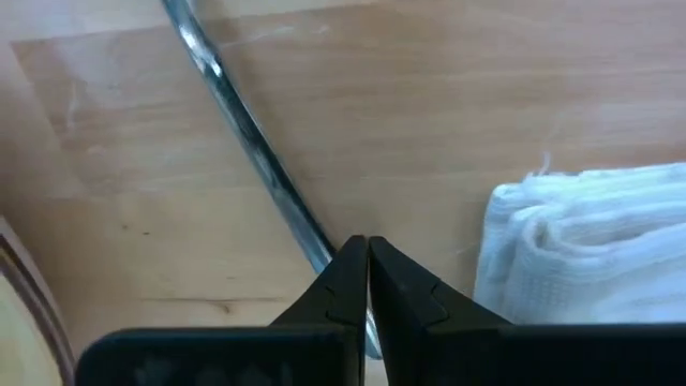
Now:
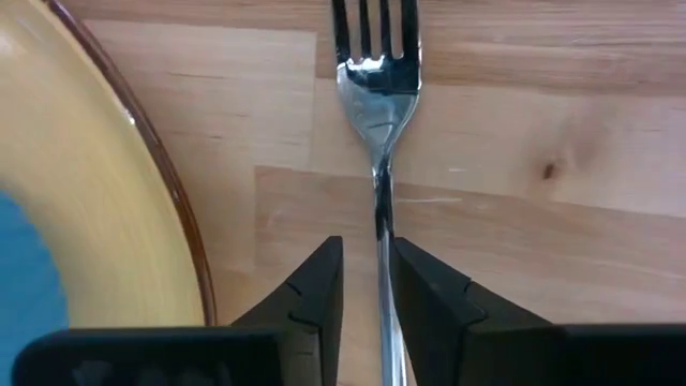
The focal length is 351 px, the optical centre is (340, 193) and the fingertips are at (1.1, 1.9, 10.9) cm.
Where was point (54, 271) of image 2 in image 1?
out of view
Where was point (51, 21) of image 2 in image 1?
out of view
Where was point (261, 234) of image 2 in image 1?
[68, 142]
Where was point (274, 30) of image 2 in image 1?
out of view
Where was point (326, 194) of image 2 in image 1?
[122, 62]
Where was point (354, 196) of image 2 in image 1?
[161, 56]
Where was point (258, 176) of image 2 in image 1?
[22, 57]
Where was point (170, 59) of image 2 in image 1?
out of view
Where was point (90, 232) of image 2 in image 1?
out of view
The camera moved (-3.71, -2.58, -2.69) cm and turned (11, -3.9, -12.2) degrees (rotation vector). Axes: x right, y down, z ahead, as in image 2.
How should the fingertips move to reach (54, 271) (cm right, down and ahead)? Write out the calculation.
In image 1: out of view, so can't triangulate
Estimated depth ≈ 14.7 cm
Right of the camera ≈ -12.2 cm
Down from the camera ≈ 3.3 cm
Offset = (right, down, depth) - fingertips = (-12.2, 3.3, 14.7) - (1.1, 1.9, 10.9) = (-13.3, 1.4, 3.8) cm
Would closing now pinch that exact spot? no
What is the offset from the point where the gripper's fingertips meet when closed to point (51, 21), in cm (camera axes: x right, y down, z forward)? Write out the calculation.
In image 1: out of view, so can't triangulate
Estimated depth ≈ 11.3 cm
Right of the camera = (x - centre x) * depth / focal length = (51 - 340) * 11.3 / 351 = -9.3 cm
Down from the camera = (y - centre y) * depth / focal length = (21 - 193) * 11.3 / 351 = -5.5 cm
Offset = (right, down, depth) - fingertips = (-9.3, -5.5, 11.3) - (1.1, 1.9, 10.9) = (-10.4, -7.4, 0.4) cm
Would closing now pinch that exact spot? no
